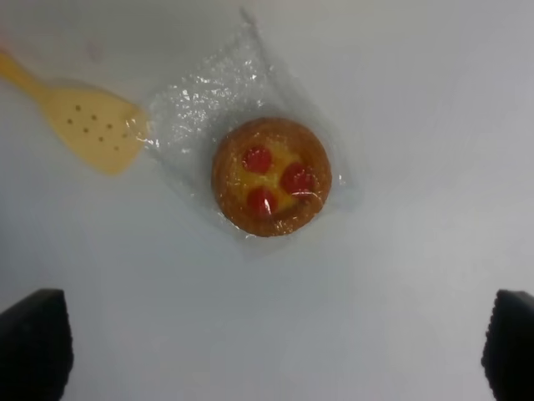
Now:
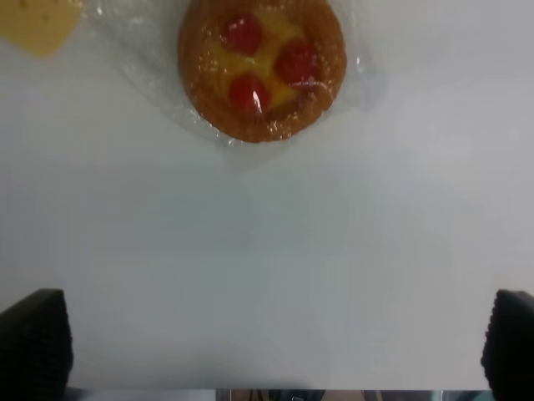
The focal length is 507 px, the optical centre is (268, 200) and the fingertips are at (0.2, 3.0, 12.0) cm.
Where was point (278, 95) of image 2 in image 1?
[283, 201]
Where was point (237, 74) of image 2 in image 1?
[253, 187]
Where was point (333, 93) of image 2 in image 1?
[322, 200]
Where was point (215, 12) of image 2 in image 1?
[239, 145]
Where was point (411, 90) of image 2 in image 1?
[381, 198]
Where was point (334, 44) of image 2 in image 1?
[322, 166]
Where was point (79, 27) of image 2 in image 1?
[141, 155]
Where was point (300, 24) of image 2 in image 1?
[298, 153]
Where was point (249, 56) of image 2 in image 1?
[262, 174]
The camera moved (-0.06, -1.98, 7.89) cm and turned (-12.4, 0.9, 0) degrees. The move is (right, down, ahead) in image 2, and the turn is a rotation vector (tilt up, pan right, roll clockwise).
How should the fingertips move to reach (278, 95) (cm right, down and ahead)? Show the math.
Same point in image 1: (283, 201)
Lens distortion: small
Without the rotation = (283, 201) rotated by (12.4, -0.9, 0) degrees = (275, 90)
Disparity in y = 90 − 95 = -5 px, too small to triangulate
Depth ≈ 21.8 cm
Right of the camera = (x − centre x) × depth ÷ focal length = (278 − 268) × 21.8 ÷ 507 = 0.4 cm
Down from the camera = (y − centre y) × depth ÷ focal length = (95 − 200) × 21.8 ÷ 507 = -4.5 cm
From the fingertips = (right, down, depth) − fingertips = (0.4, -4.5, 21.8) − (0.2, 3.0, 12.0) = (0.2, -7.5, 9.8) cm
Between the fingers? no
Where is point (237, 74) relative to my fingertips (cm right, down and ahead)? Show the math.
Same point in image 1: (253, 187)
Lens distortion: small
Without the rotation = (253, 187) rotated by (12.4, -0.9, 0) degrees = (244, 75)
Disparity in x = 244 − 237 = 7 px, too small to triangulate
Depth ≈ 21.6 cm
Right of the camera = (x − centre x) × depth ÷ focal length = (237 − 268) × 21.6 ÷ 507 = -1.3 cm
Down from the camera = (y − centre y) × depth ÷ focal length = (74 − 200) × 21.6 ÷ 507 = -5.4 cm
From the fingertips = (right, down, depth) − fingertips = (-1.3, -5.4, 21.6) − (0.2, 3.0, 12.0) = (-1.5, -8.4, 9.6) cm
Between the fingers? no
